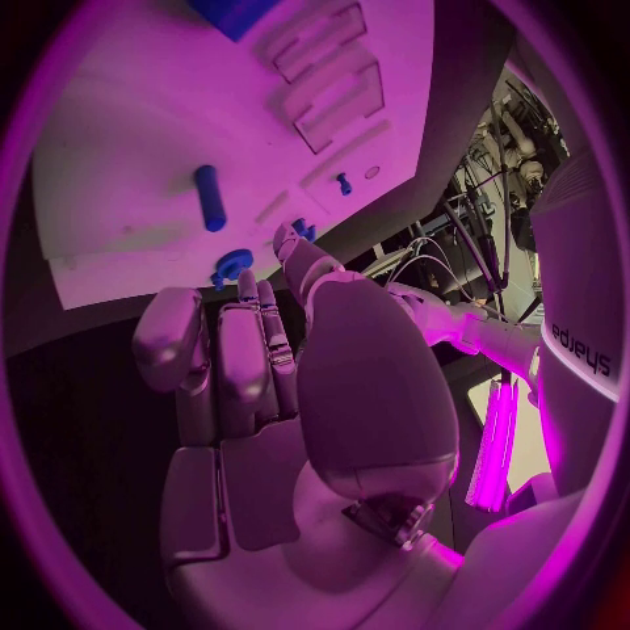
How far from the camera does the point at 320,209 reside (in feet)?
0.81

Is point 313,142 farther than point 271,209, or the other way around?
point 271,209

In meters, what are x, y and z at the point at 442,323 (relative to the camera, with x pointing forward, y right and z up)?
(0.336, 0.303, -0.017)

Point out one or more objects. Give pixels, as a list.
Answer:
- board (146, 158)

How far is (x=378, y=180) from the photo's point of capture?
232 millimetres

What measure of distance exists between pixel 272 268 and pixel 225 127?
303 mm

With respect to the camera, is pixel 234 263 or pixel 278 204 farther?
pixel 234 263

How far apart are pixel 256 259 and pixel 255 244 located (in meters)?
0.05

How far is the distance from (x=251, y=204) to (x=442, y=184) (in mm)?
474

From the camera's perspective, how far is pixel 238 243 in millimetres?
231

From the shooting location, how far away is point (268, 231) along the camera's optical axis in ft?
0.80

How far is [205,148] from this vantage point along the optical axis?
93 millimetres

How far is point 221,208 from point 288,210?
13.6cm

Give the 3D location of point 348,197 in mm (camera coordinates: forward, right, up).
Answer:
(247, 59, 145)

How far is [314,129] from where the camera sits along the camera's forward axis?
10.3 centimetres

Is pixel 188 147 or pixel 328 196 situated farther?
pixel 328 196

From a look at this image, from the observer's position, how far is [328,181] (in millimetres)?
193

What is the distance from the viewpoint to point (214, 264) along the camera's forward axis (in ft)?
0.79
